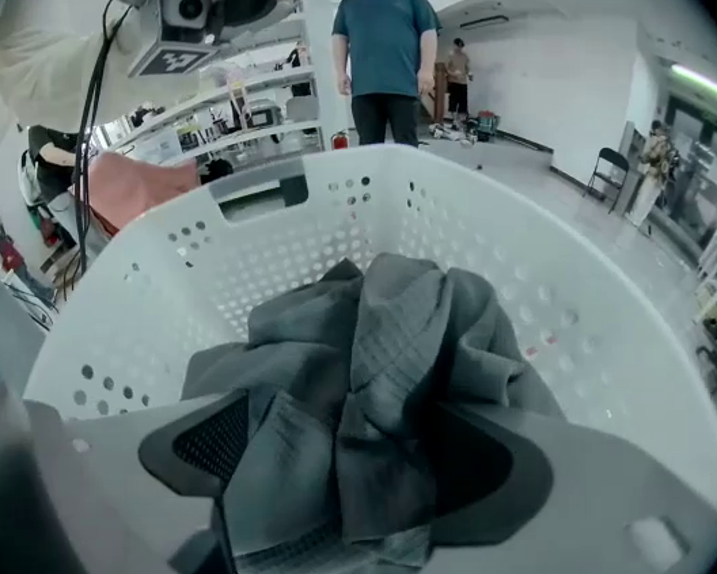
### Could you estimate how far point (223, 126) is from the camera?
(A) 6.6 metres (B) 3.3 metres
B

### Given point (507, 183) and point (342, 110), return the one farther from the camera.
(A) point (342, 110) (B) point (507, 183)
B

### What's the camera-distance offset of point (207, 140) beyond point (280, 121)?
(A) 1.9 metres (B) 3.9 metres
A

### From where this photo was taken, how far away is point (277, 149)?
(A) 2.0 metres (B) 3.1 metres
A

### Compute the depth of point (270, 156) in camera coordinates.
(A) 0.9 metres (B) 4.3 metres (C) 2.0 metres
C

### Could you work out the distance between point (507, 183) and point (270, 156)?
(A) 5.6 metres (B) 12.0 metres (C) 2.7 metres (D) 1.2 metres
C

